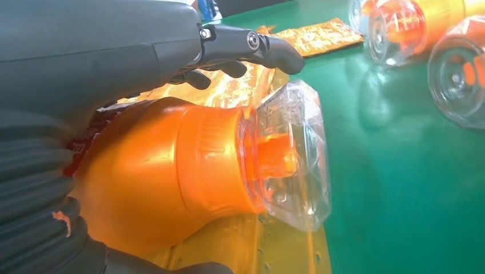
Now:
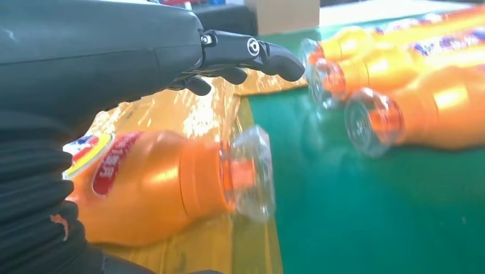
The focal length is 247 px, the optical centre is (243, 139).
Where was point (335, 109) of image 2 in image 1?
[407, 65]
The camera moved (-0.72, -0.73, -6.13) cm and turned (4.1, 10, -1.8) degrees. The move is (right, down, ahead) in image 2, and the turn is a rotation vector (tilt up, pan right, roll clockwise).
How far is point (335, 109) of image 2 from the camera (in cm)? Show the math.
Same point in image 1: (407, 65)
Lens distortion: small
Without the rotation = (407, 65) rotated by (-4.1, -10, 1.8) degrees = (350, 94)
Parallax in x = 350 - 335 = 15 px
Pixels from centre = 350 - 243 = 107 px
Depth = (focal length * move right - pixels from centre * move ahead) / parallax = (247 * (-0.72) - 107 * (-6.13)) / 15 = (-177.84 - (-655.91)) / 15 = 478.07 / 15 = 31.9 cm
